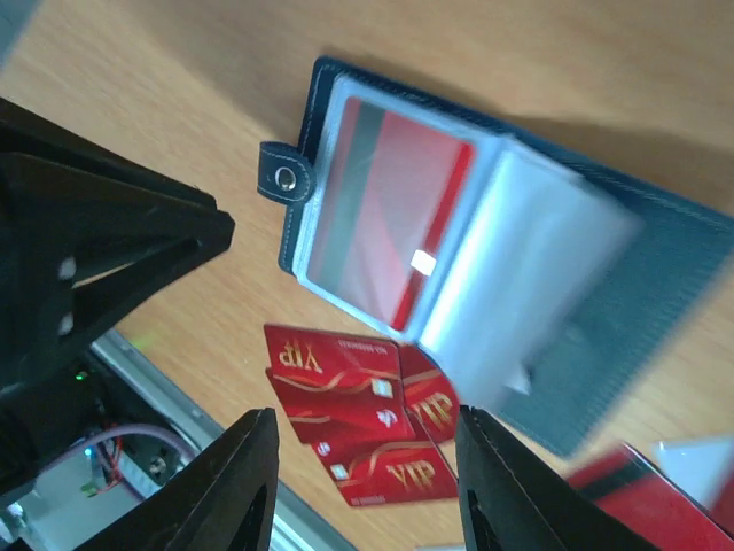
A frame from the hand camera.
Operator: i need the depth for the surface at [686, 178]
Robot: 5.5 in
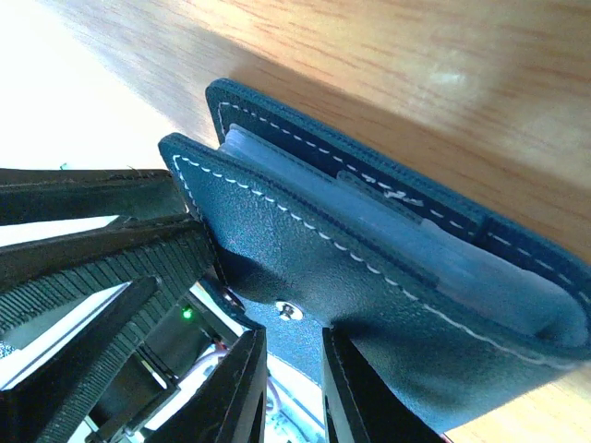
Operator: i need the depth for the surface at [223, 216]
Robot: 3.0 in
